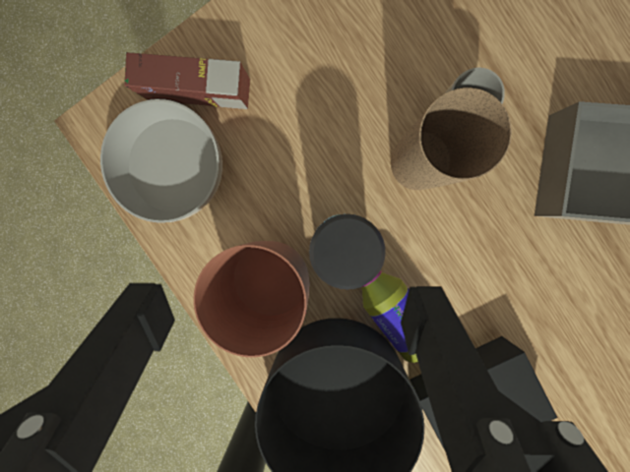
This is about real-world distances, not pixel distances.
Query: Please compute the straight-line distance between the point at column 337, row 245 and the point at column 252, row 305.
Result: 18.2 cm
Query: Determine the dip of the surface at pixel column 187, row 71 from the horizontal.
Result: 0°
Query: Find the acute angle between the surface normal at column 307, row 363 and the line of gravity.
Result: 0°
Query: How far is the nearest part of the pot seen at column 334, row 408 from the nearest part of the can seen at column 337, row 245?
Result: 6.6 cm
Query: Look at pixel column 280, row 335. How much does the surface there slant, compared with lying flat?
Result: 89°
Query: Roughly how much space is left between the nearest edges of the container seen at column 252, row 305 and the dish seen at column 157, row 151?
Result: 6.5 cm
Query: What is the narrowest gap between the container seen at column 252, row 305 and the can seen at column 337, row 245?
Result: 1.6 cm
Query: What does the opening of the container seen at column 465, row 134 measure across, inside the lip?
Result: 7.0 cm
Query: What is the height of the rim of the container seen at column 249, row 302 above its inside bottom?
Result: 10.2 cm
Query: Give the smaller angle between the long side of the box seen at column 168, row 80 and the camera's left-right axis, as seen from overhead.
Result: 6°
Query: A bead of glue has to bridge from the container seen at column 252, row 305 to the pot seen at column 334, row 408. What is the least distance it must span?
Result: 2.0 cm
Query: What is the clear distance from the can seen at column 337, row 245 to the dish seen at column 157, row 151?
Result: 12.8 cm
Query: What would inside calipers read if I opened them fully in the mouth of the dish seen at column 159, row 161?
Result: 13.5 cm
